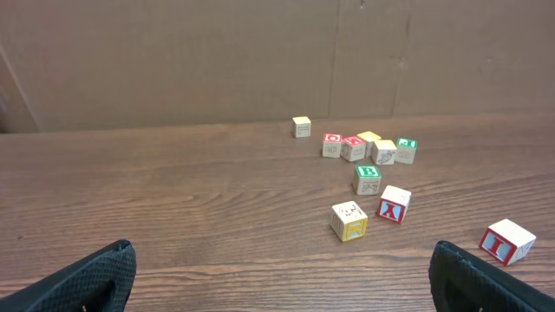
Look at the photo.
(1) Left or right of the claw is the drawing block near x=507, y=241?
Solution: right
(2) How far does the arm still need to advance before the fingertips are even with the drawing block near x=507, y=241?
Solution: 141 millimetres
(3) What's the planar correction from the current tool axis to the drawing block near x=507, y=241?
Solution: right by 227 millimetres, then down by 125 millimetres
